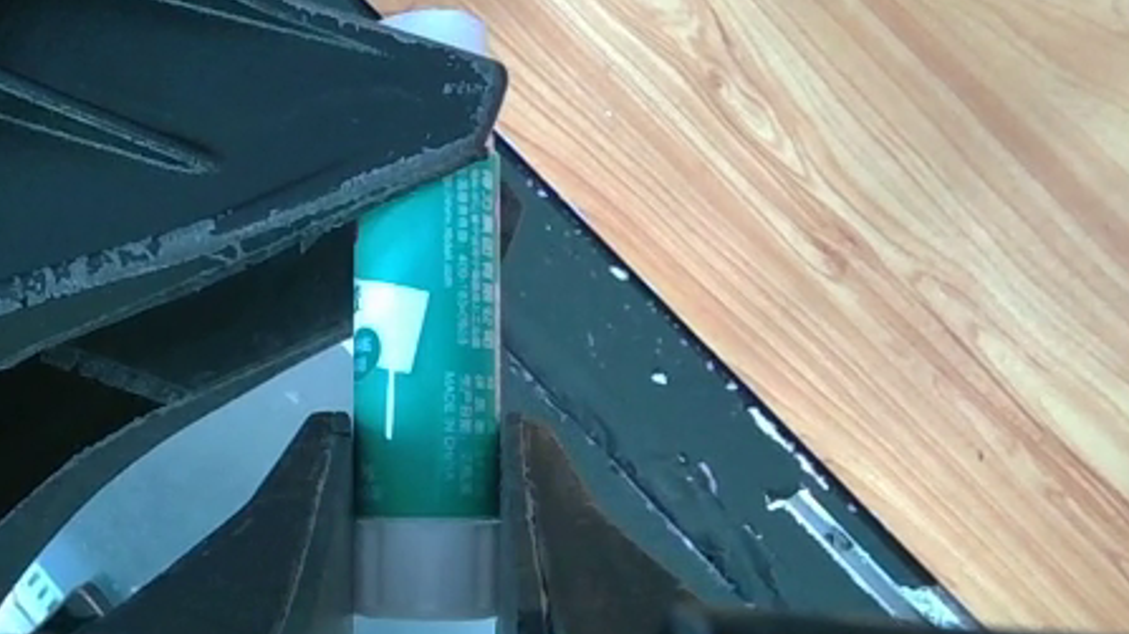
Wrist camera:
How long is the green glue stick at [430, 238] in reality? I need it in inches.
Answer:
2.1
